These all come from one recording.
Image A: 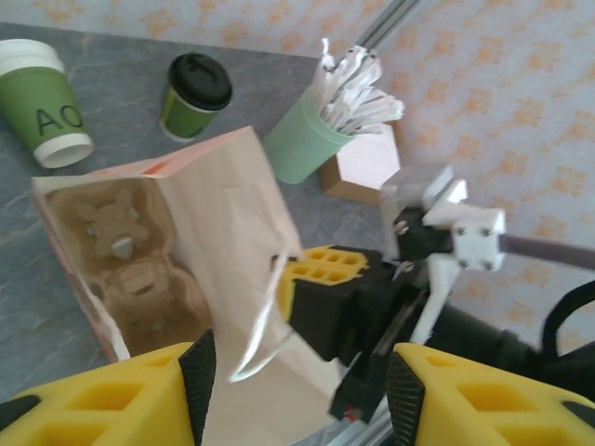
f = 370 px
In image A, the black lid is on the left.
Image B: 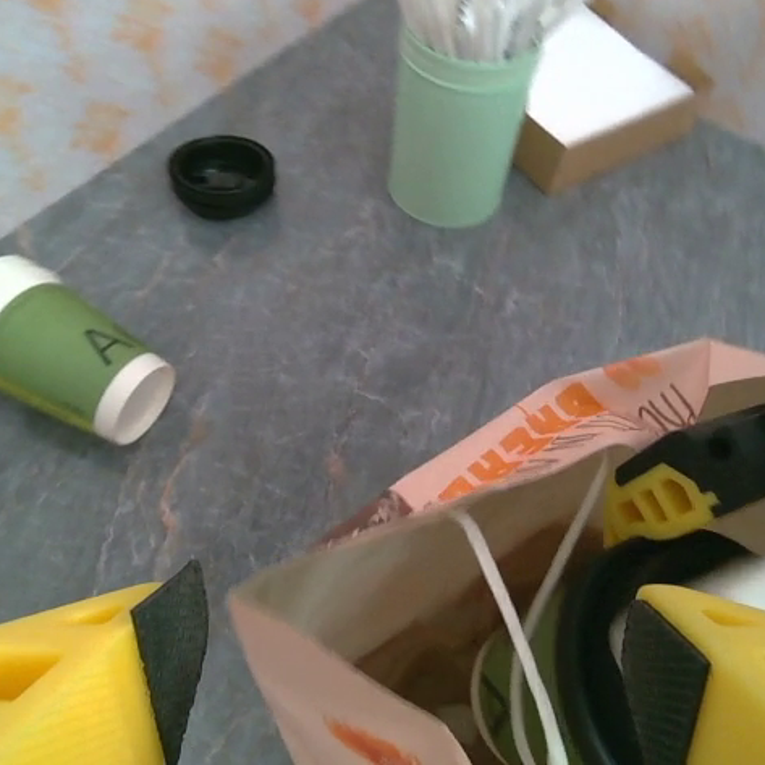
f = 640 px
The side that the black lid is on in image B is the left.
